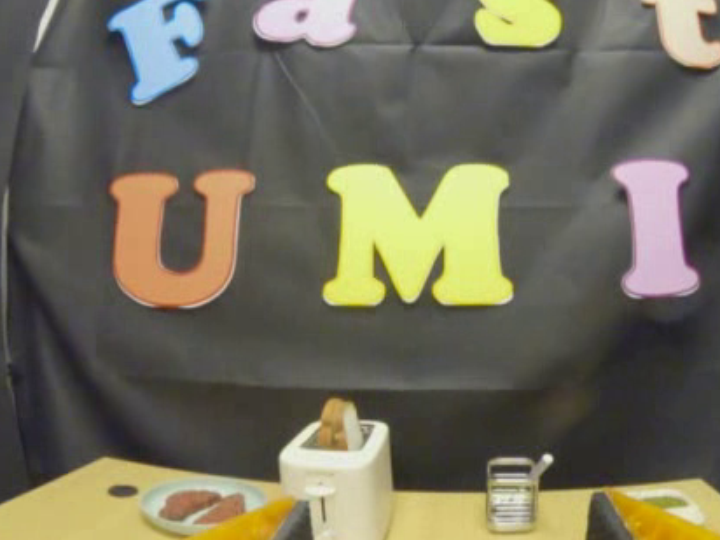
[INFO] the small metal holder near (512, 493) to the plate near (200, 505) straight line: 47.1 centimeters
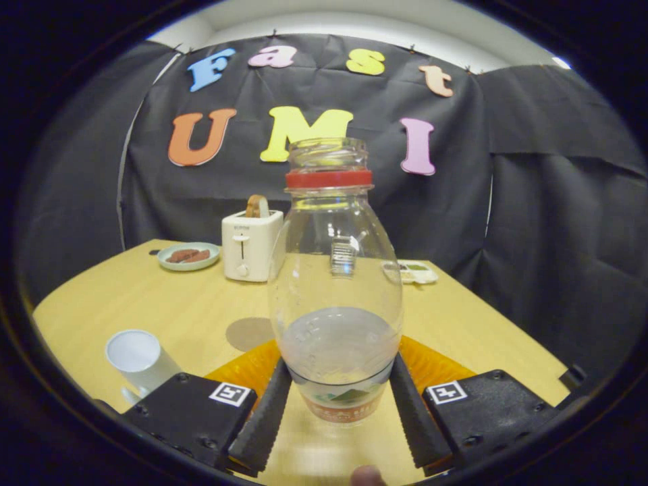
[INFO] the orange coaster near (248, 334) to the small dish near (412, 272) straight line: 47.0 centimeters
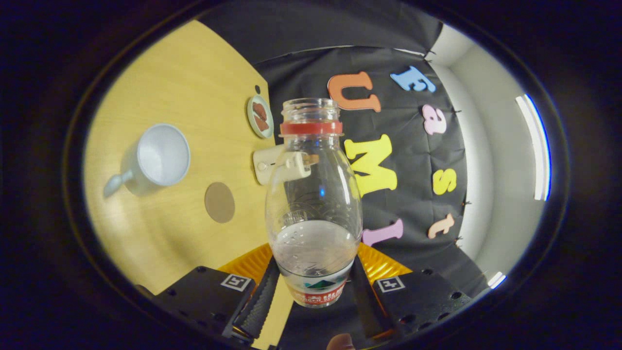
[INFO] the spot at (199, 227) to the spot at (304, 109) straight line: 32.8 centimeters
